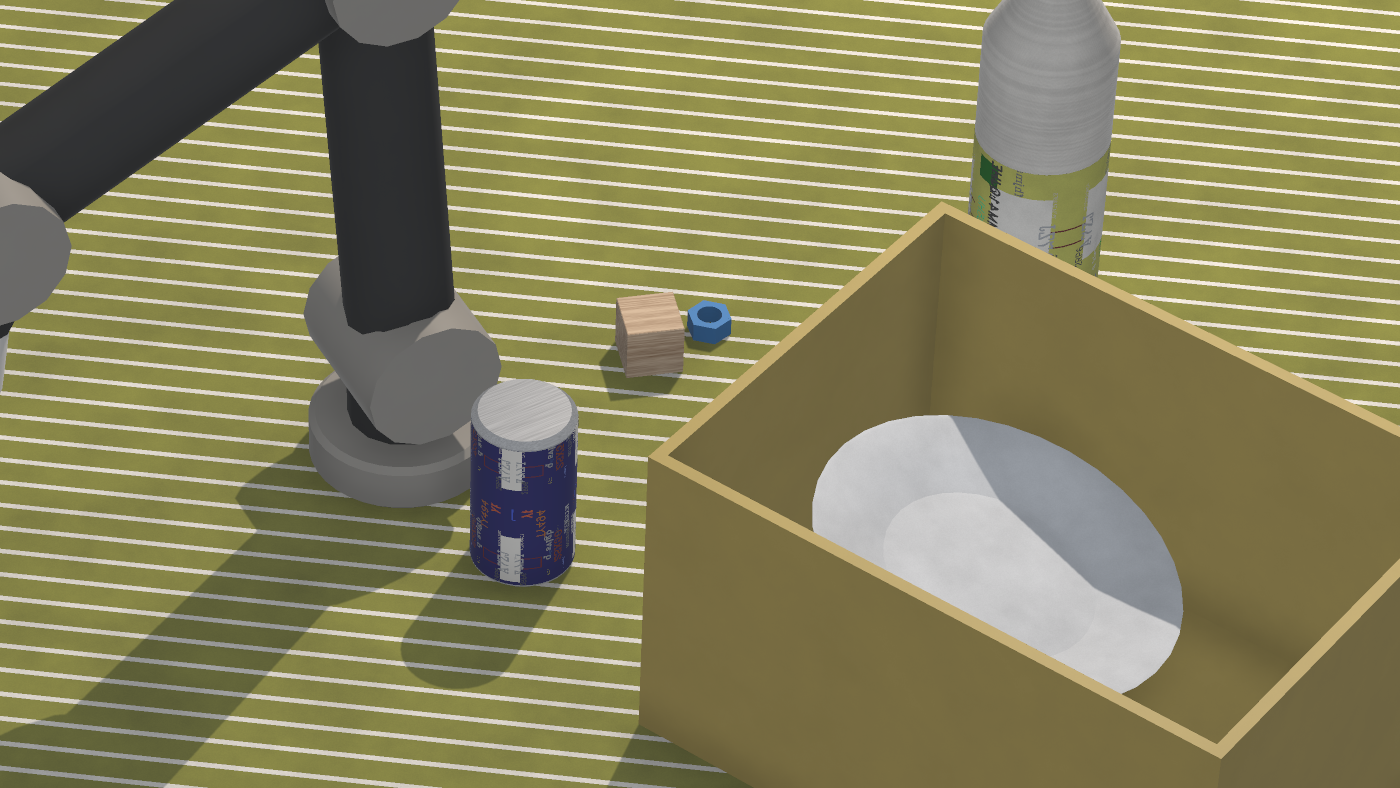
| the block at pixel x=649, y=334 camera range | 3.87 meters. |
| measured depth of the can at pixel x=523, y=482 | 3.68 meters. |
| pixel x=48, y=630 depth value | 3.70 meters. |
